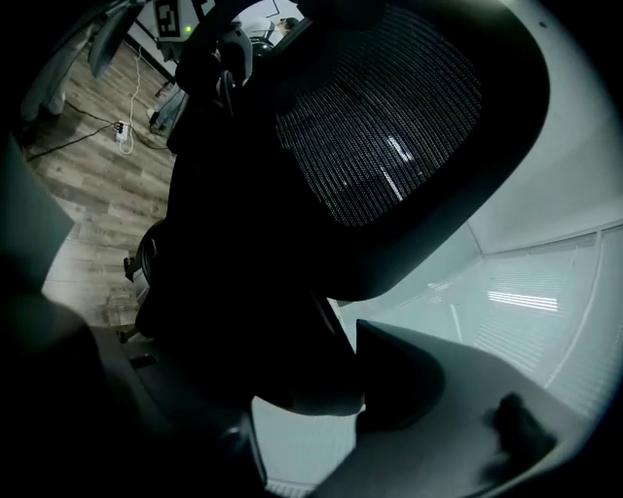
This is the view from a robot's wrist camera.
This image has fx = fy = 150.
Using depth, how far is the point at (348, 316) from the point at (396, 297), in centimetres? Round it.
48 centimetres
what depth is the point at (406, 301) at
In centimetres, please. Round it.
119 centimetres
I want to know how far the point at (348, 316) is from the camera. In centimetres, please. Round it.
126 centimetres
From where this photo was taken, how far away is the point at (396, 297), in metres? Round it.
1.22 metres
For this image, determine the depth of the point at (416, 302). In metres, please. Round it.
1.13 metres
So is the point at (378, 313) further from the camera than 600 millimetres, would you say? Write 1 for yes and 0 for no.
1
